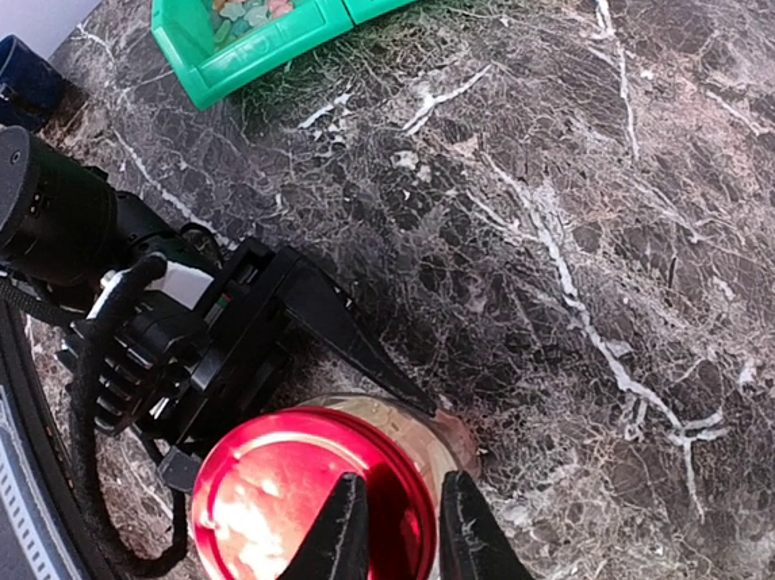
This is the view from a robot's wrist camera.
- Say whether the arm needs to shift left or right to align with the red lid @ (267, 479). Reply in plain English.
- Compared with the jaws, the red lid @ (267, 479) is off to the left.
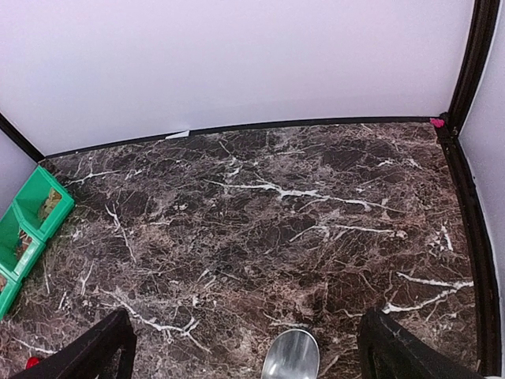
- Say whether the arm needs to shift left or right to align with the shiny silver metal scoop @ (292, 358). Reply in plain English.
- Compared with the jaws, the shiny silver metal scoop @ (292, 358) is off to the right.
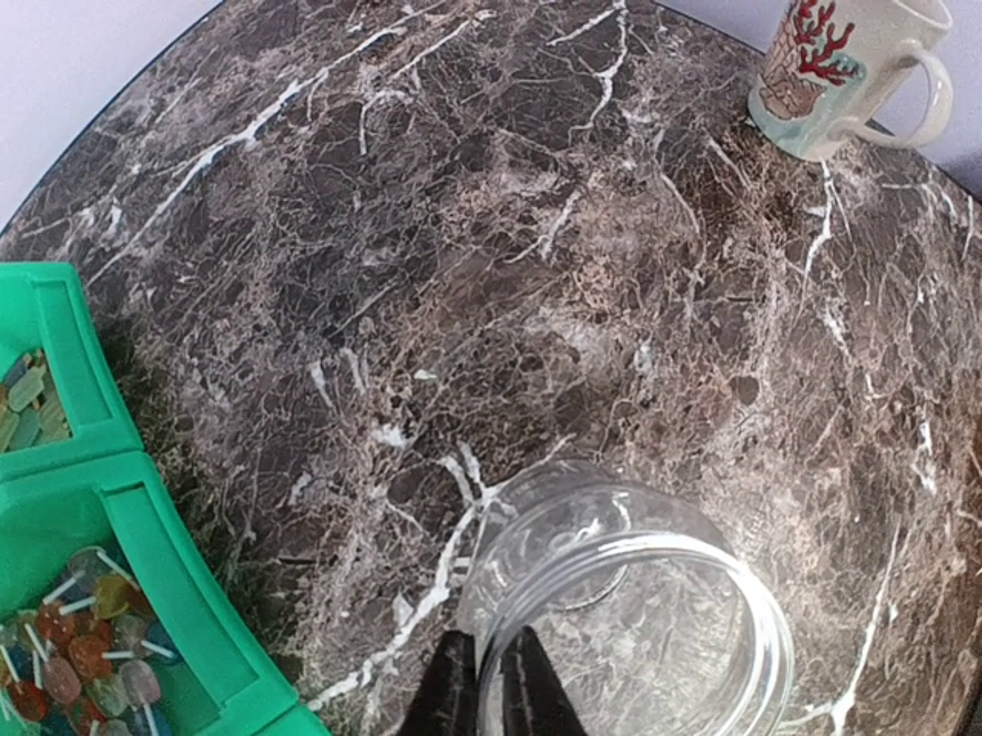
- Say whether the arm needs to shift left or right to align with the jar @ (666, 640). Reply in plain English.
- Compared with the jaws, the jar @ (666, 640) is off to the right.
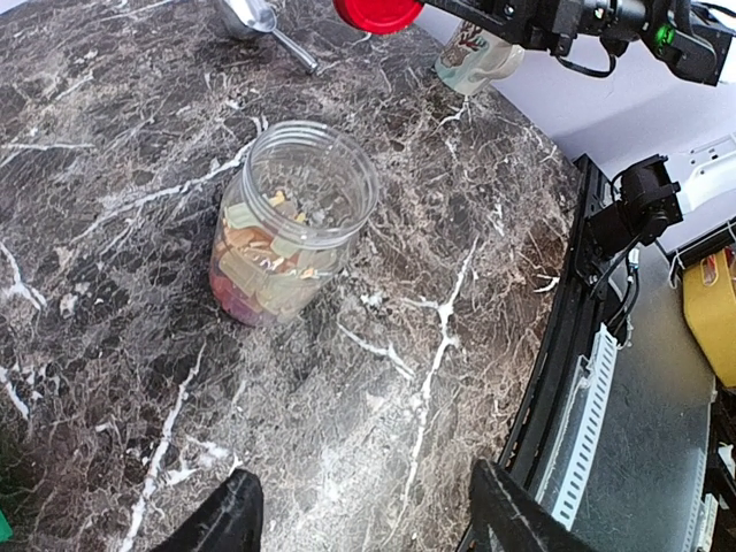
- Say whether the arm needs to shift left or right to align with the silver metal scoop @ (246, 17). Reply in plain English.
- Compared with the jaws, the silver metal scoop @ (246, 17) is off to the left.
